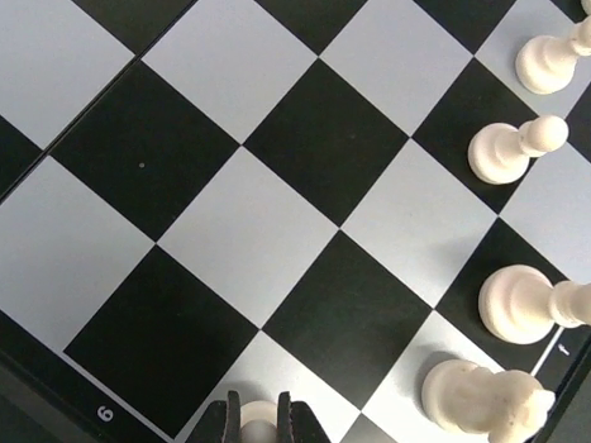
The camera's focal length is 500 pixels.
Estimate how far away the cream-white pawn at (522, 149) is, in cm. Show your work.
True span ≈ 2.3 cm
Edge pixels: (468, 158), (563, 144)
Span in pixels = √((563 − 468)² + (158 − 144)²) = 96 px
Distance = focal length × true span ÷ span in pixels = 500 × 2.3 ÷ 96 = 12.0 cm
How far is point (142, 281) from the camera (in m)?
0.113
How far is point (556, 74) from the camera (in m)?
0.131
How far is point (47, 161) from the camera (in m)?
0.112
